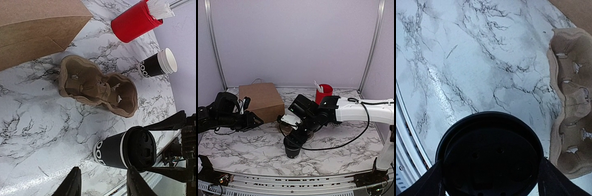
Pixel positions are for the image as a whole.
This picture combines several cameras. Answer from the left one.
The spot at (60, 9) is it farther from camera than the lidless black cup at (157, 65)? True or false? false
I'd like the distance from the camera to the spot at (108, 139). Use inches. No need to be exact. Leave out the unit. 11
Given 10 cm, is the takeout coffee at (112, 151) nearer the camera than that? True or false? false
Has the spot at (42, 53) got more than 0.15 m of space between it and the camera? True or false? true
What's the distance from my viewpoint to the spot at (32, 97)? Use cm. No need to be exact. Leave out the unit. 24
